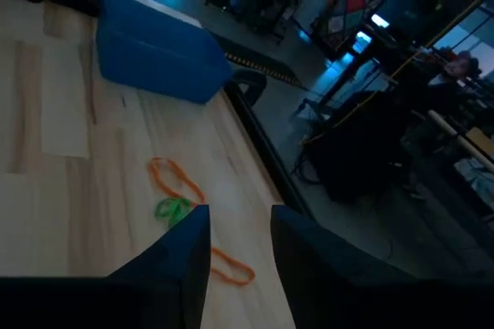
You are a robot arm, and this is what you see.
What is the projected distance from the fingertips to the blue basket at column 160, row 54 along the approach direction? Use mm. A rough figure will do. Answer: 308
Q: lateral offset of the blue basket from the end effector's fingertips. Use mm. A rough figure will do. Positive means left. Answer: +80
How much do I need to move up or down, in my own frame, to center the gripper on the blue basket? Use mm. A rough figure will do. Count up as positive. Answer: +56
